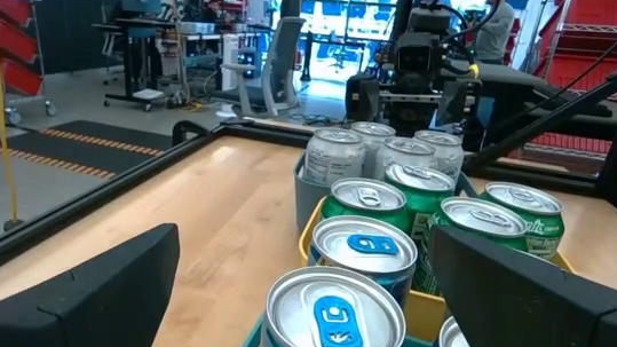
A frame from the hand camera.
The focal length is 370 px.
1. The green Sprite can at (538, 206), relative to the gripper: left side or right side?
right
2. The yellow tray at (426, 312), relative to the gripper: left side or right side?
right
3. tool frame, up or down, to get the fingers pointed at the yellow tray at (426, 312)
down
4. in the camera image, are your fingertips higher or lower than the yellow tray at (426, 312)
higher
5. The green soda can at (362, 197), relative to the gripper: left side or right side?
right
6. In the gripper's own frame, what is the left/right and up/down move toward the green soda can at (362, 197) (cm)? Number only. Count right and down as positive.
(5.2, 5.4)
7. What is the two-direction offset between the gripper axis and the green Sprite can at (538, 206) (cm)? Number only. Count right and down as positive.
(19.1, 6.5)
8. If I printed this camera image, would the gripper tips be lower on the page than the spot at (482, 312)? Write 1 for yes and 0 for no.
0
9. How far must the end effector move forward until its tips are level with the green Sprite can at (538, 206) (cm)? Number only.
16.3
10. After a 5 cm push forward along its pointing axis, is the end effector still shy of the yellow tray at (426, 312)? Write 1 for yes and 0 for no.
1
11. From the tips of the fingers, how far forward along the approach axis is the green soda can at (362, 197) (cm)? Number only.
15.6
